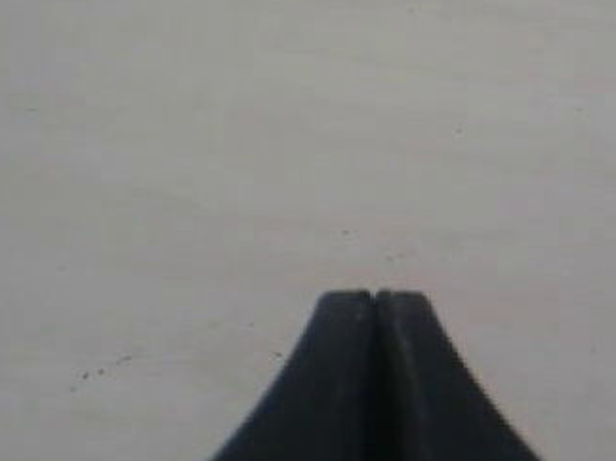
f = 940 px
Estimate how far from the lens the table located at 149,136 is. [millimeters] About 432 millimeters.
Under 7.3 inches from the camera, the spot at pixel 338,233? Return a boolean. False
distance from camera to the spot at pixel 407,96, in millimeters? About 469 millimeters.
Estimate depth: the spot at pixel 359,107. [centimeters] About 46.0 centimeters.
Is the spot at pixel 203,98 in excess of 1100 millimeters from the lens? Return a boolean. False
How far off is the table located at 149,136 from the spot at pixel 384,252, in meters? About 0.124 meters.
